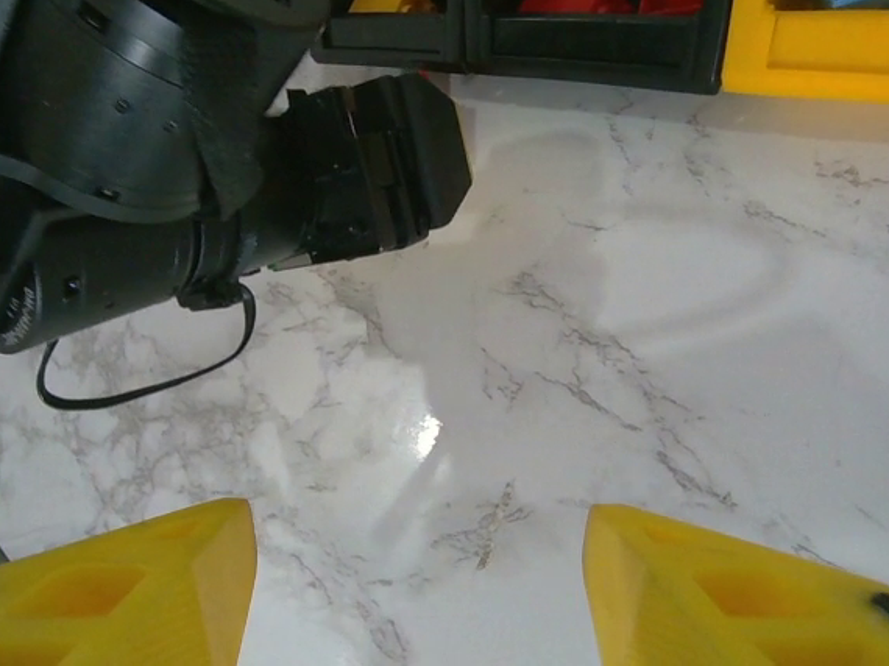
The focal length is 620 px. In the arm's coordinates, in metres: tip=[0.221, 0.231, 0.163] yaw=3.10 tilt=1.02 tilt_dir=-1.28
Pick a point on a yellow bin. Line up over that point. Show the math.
Yellow bin: at (793, 49)
Spot straight below the gripper: (628, 592)
Gap right in the image ≈ 0.093 m
Gap up in the image ≈ 0.168 m
Image right, in the arm's axes = (cos(yaw), sin(yaw)) = (cos(3.10), sin(3.10)) = (-0.999, 0.042)
Image up, in the arm's axes = (-sin(yaw), cos(yaw)) = (-0.042, -0.999)
Move = gap right × image right + gap up × image up = 0.093 × (-0.999, 0.042) + 0.168 × (-0.042, -0.999) = (-0.100, -0.164) m
Goal = tip + move = (0.221, 0.231) + (-0.100, -0.164) = (0.121, 0.067) m
Length of the move = √((-0.100)² + (-0.164)²) = 0.192 m
Lined up before moving (within 0.02 m)? 0.192 ≥ 0.02, so no
